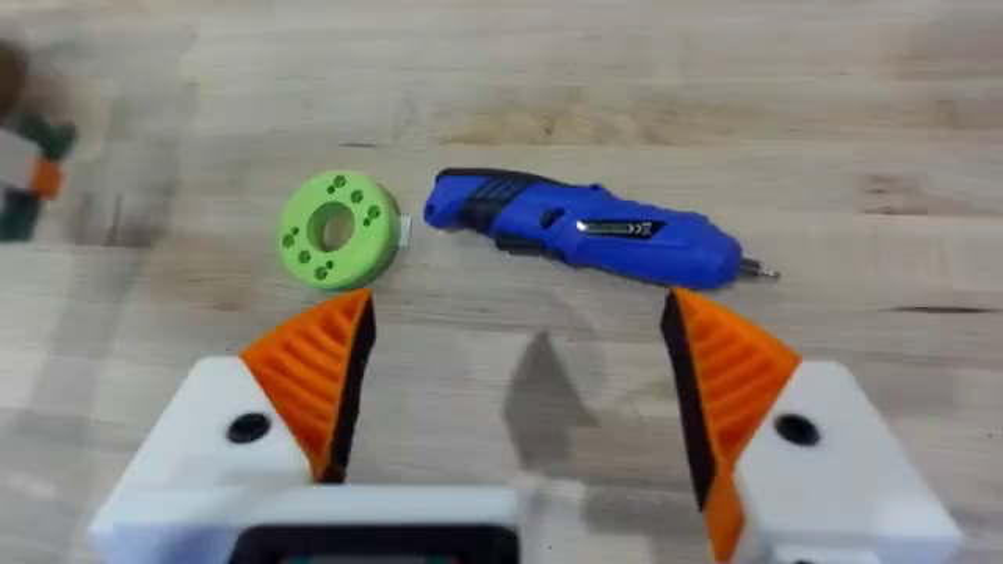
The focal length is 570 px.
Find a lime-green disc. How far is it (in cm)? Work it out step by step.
Pixel: (329, 267)
Edge pixels: (279, 230), (398, 230)
Apparent span = 398 - 279 = 119 px
Physical span: about 9.0 cm
Depth = focal length * physical span / apparent span = 570 * 9.0 / 119 = 43.1 cm
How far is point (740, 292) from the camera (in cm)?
36.6
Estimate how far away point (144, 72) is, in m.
0.511
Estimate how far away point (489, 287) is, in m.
0.402
